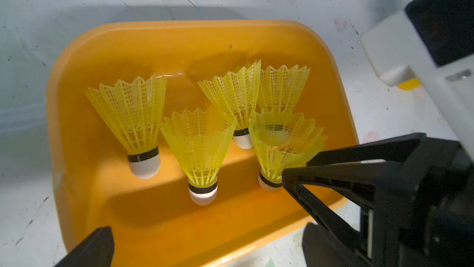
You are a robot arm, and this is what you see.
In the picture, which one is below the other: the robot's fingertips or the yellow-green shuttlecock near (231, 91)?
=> the robot's fingertips
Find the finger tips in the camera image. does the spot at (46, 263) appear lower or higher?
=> lower
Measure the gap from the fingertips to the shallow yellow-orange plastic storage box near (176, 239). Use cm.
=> 9.1
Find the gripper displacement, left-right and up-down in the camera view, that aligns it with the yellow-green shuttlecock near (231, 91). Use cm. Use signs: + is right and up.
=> 2.1, 2.2
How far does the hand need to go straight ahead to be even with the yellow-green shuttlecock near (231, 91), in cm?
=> 10.8
